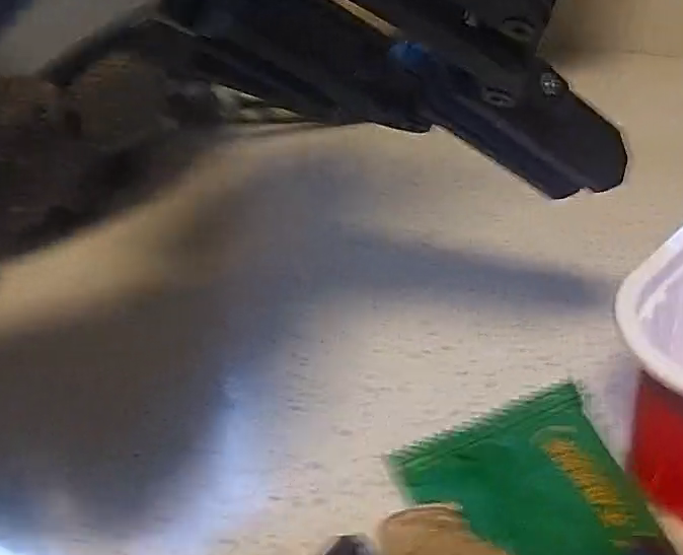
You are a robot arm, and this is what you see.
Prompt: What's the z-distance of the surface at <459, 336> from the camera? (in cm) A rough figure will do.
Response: 26

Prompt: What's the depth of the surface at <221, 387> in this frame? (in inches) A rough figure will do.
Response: 10

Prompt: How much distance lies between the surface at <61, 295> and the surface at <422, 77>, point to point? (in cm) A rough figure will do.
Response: 20

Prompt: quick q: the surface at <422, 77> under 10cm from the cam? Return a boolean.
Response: false

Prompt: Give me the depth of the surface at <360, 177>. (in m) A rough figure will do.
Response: 0.36

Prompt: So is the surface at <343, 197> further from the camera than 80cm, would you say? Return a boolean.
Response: false

